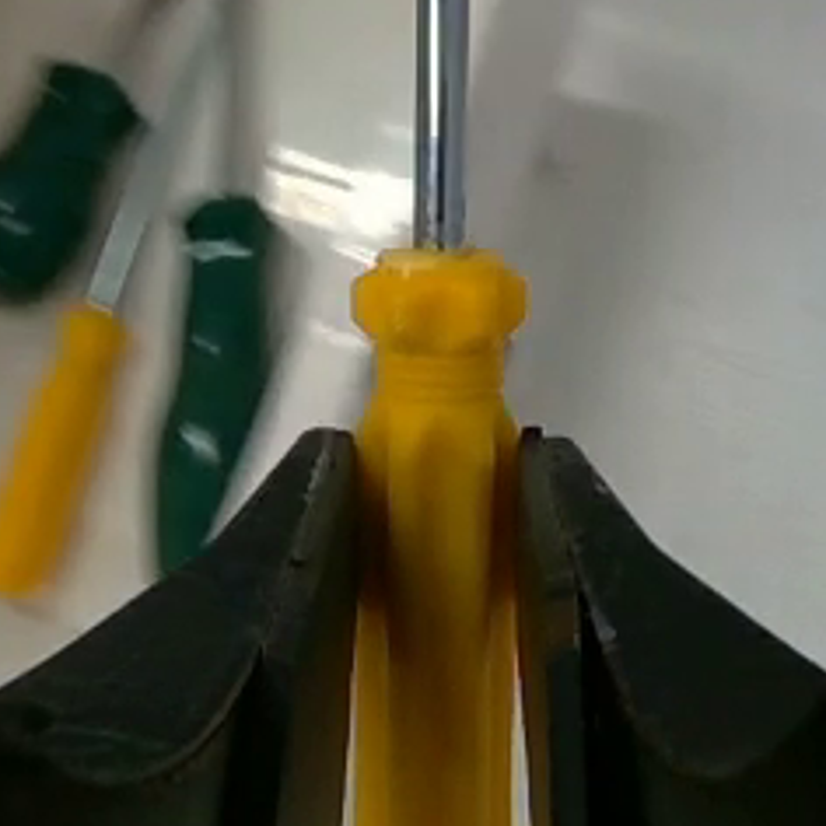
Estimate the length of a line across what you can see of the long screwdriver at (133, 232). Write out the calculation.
Actual size ≈ 15.3 cm
Opposite edges: (6, 592), (210, 15)
Size in pixels = √((210 − 6)² + (592 − 15)²) = 612 px
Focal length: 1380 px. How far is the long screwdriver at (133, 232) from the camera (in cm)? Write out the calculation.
Depth = focal length × actual size / size in pixels = 1380 × 15.3 / 612 = 34.5 cm
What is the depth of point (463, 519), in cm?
13.0
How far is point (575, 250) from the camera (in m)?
0.41
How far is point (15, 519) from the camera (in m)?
0.31
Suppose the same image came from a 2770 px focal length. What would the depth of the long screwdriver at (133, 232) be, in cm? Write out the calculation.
Depth = focal length × actual size / size in pixels = 2770 × 15.3 / 612 = 69.2 cm
